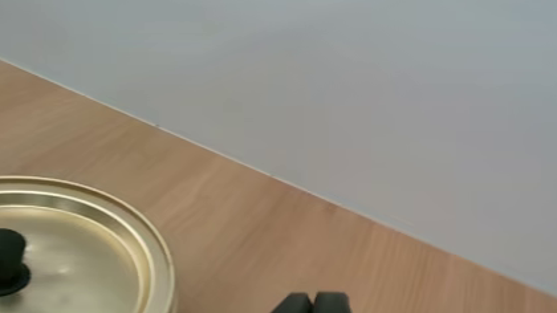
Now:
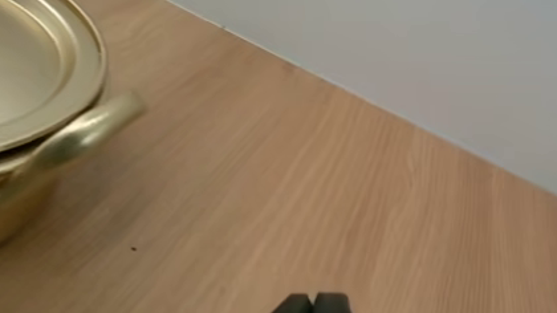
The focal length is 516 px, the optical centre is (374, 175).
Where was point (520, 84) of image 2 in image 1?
[544, 215]
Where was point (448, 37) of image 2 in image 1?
[472, 178]
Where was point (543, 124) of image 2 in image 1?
out of view
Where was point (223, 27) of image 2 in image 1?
[272, 175]
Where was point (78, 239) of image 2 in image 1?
out of view
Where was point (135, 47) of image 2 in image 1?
[198, 212]
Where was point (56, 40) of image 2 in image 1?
[135, 259]
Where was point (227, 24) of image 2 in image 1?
[275, 173]
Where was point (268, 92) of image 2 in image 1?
[313, 240]
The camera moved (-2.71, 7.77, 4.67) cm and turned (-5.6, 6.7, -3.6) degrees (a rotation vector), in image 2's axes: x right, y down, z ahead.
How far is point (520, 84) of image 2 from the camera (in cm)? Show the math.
In image 1: (544, 215)
Lens distortion: small
Corrected for the turn = (544, 215) rotated by (5.6, -6.7, 3.6) degrees = (478, 172)
Parallax in y = 172 − 84 = 88 px
Pixels from centre = 172 − 175 = -3 px
Depth = (focal length × move down − pixels from centre × move ahead) / parallax = (516 × 7.77 − (-3) × 4.67) / 88 = (4009.32 − (-14.01)) / 88 = 4023.33 / 88 = 45.7 cm
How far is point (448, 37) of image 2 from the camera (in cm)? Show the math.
In image 1: (472, 178)
Lens distortion: small
Corrected for the turn = (472, 178) rotated by (5.6, -6.7, 3.6) degrees = (412, 132)
Parallax in y = 132 − 37 = 95 px
Pixels from centre = 132 − 175 = -43 px
Depth = (focal length × move down − pixels from centre × move ahead) / parallax = (516 × 7.77 − (-43) × 4.67) / 95 = (4009.32 − (-200.81)) / 95 = 4210.13 / 95 = 44.3 cm
